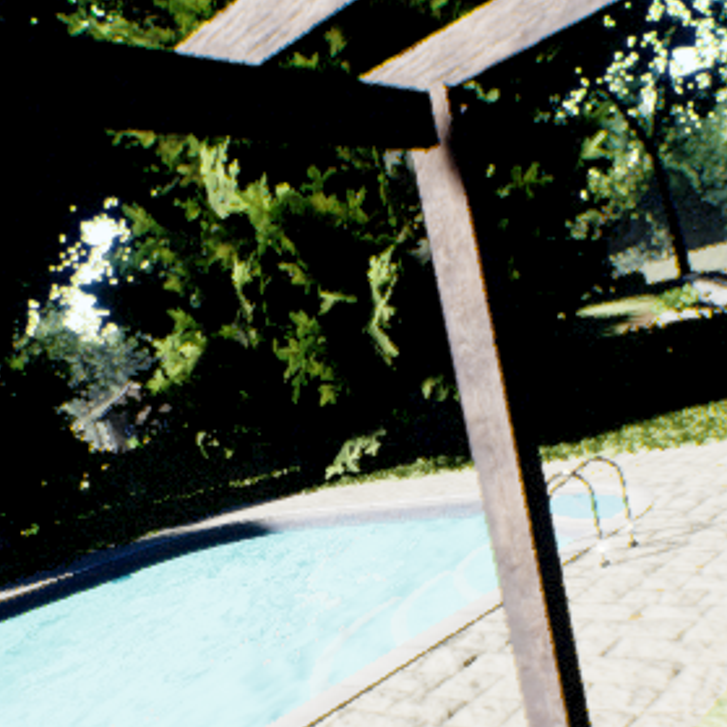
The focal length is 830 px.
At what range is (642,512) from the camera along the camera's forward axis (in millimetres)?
9847

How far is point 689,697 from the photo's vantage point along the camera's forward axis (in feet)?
15.6

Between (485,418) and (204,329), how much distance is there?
62.0ft

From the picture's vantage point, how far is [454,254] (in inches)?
112

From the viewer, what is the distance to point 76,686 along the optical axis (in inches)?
563

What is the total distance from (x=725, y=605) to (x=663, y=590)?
0.70m

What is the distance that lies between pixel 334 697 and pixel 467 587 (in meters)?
5.73

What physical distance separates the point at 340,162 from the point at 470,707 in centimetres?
1775

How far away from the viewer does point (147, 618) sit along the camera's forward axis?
51.6 feet

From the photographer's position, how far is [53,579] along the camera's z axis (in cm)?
1451

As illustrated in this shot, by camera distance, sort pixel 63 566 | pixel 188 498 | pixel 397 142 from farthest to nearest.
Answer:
pixel 188 498
pixel 63 566
pixel 397 142

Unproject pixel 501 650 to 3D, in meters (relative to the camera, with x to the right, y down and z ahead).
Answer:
(1.06, 2.22, 6.19)

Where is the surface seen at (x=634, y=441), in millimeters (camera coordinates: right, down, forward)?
(5021, 1607, 16046)

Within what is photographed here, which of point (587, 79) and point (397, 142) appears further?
point (587, 79)

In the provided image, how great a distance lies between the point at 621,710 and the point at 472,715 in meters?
0.91

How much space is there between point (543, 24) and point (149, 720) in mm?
12289

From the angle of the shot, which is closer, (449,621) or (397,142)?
(397,142)

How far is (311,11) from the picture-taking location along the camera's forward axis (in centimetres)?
215

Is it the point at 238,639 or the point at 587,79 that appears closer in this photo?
the point at 238,639

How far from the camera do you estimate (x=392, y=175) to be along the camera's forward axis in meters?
19.5

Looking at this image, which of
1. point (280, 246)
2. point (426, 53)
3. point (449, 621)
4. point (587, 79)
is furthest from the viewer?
point (587, 79)

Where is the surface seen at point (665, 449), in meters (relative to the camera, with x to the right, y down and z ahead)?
(5.03, 1.58, 14.43)

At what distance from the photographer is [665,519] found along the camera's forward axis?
9366mm
